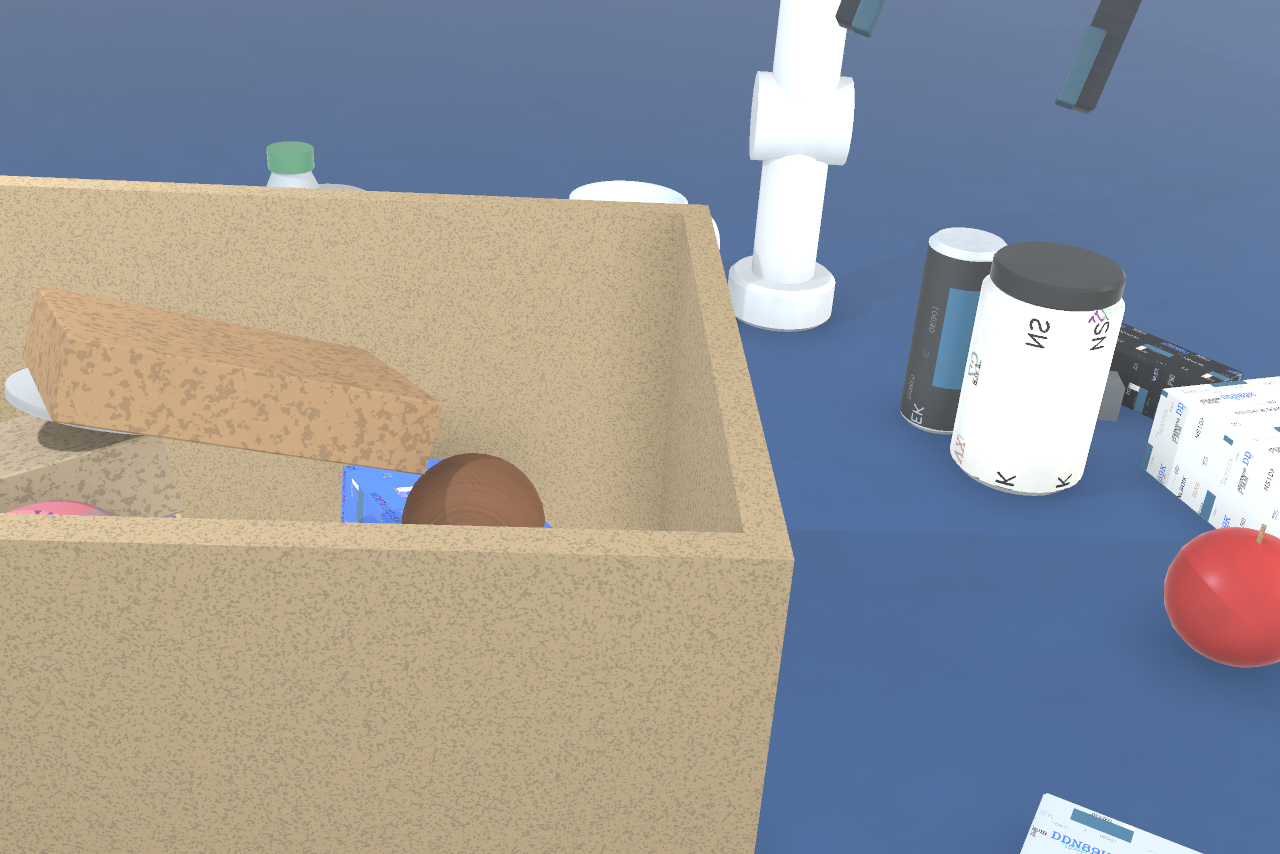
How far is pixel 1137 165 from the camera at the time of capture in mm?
1499

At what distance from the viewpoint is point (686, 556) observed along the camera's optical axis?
38.1 centimetres

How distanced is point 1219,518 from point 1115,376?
0.159 meters

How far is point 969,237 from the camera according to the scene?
0.874 m

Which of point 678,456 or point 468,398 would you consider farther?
point 468,398

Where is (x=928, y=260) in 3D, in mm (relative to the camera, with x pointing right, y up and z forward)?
(190, 109, 873)

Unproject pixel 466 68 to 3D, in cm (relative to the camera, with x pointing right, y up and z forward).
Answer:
(-22.3, 46.0, 170.4)

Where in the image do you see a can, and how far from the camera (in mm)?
(945, 325), 875 mm

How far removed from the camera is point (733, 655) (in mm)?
399

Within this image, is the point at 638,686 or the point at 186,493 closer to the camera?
the point at 638,686

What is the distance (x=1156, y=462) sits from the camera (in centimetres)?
87.5

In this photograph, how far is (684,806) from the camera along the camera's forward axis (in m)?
0.428

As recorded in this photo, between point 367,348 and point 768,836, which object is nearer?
point 768,836

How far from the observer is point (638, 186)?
3.361 feet

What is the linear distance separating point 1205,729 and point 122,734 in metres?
0.512

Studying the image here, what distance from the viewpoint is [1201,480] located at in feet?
2.742
